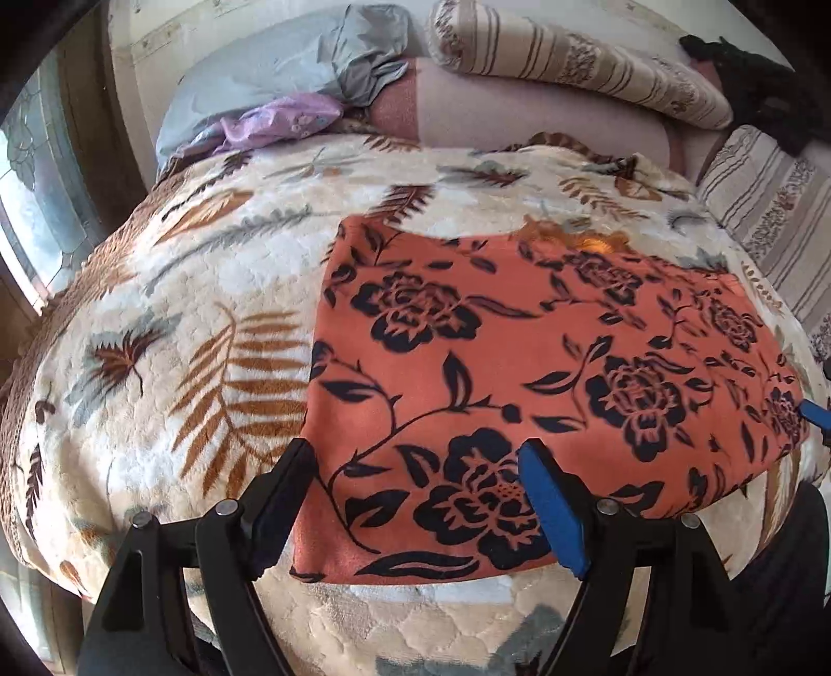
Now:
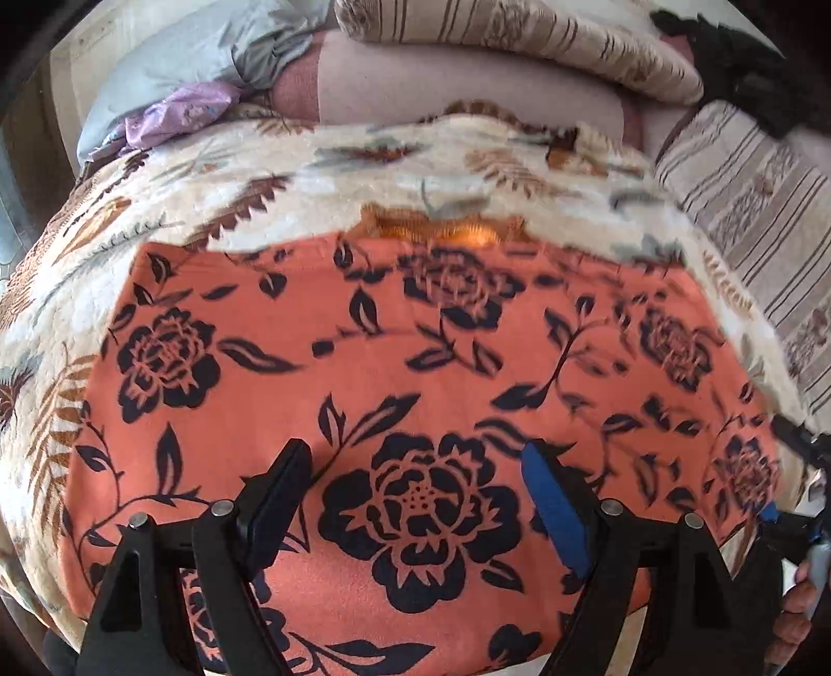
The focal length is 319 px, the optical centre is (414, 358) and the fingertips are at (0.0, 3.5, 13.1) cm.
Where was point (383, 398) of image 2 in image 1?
[595, 337]
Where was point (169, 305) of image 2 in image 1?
[394, 269]
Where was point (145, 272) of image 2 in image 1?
[361, 239]
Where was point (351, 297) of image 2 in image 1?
[549, 278]
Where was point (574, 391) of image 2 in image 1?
[685, 342]
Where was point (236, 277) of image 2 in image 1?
[447, 256]
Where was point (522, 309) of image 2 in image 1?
[644, 294]
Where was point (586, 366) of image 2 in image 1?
[686, 330]
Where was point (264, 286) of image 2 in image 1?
[477, 264]
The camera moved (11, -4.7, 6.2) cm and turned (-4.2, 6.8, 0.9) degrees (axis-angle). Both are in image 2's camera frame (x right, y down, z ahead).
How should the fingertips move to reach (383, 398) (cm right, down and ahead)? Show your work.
In image 1: (595, 337)
Lens distortion: too large to triangulate
Depth by eye ≈ 13.7 cm
Right of the camera = (x - centre x) * depth / focal length = (383 - 414) * 13.7 / 319 = -1.3 cm
Down from the camera = (y - centre y) * depth / focal length = (398 - 358) * 13.7 / 319 = 1.7 cm
Offset = (right, down, depth) - fingertips = (-1.3, 1.7, 13.7) - (0.0, 3.5, 13.1) = (-1.3, -1.8, 0.6) cm
Between the fingers? maybe
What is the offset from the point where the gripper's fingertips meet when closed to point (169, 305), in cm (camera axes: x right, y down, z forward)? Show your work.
In image 1: (394, 269)
Lens distortion: too large to triangulate
Depth by eye ≈ 15.2 cm
Right of the camera ≈ -15.1 cm
Down from the camera ≈ -3.2 cm
Offset = (right, down, depth) - fingertips = (-15.1, -3.2, 15.2) - (0.0, 3.5, 13.1) = (-15.1, -6.7, 2.1) cm
Between the fingers? no
